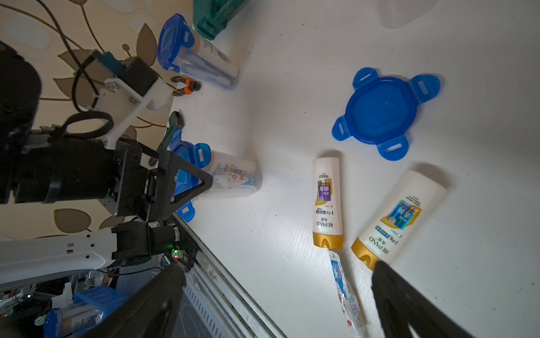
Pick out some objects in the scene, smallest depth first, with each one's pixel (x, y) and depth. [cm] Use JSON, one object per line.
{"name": "white bottle", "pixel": [416, 195], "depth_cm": 20.5}
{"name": "toothpaste tube", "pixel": [350, 307], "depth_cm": 24.4}
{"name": "blue plastic lid", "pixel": [380, 111], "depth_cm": 25.1}
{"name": "white bottle", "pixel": [328, 232], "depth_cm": 25.7}
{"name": "blue plastic lid", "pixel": [199, 155], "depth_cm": 26.9}
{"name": "plastic container", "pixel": [233, 176], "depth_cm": 31.0}
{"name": "blue plastic lid", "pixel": [175, 33], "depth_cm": 32.7}
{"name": "plastic container", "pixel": [180, 48], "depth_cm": 32.8}
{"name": "green plastic object", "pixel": [176, 121], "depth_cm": 55.8}

